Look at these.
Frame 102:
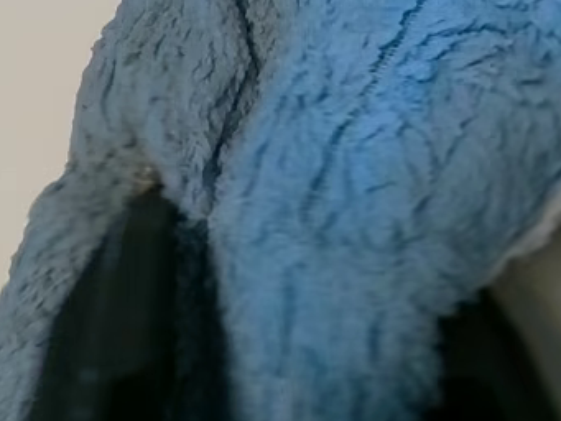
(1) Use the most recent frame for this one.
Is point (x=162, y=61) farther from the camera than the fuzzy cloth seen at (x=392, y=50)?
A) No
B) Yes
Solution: B
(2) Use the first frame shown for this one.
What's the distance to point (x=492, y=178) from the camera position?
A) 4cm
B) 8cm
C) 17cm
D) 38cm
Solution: B
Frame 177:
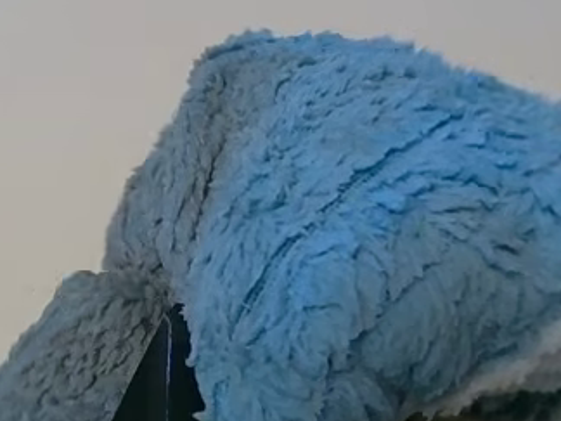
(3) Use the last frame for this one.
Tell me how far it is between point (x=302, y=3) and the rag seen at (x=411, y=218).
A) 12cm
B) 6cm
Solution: A
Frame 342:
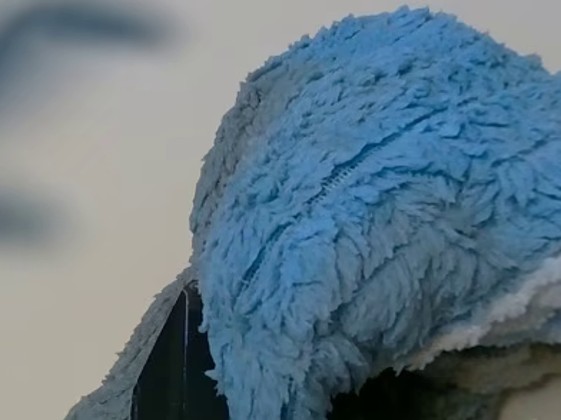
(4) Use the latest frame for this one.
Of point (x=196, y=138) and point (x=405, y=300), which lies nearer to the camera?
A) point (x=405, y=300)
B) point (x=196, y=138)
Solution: A
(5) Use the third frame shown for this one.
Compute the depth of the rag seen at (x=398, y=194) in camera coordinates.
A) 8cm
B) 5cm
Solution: A
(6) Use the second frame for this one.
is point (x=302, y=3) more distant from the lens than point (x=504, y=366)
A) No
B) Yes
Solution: B
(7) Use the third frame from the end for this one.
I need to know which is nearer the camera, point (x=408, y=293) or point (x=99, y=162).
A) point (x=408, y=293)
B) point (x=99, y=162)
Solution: A
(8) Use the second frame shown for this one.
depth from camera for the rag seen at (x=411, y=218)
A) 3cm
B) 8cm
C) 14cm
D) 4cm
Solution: B
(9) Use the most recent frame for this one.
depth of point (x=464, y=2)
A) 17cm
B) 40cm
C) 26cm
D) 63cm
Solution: A
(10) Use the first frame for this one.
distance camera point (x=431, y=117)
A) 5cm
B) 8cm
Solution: B
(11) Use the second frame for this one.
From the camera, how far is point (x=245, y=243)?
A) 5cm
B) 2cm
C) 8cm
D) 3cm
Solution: C
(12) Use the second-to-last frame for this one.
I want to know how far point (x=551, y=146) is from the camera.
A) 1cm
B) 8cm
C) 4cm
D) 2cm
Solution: B
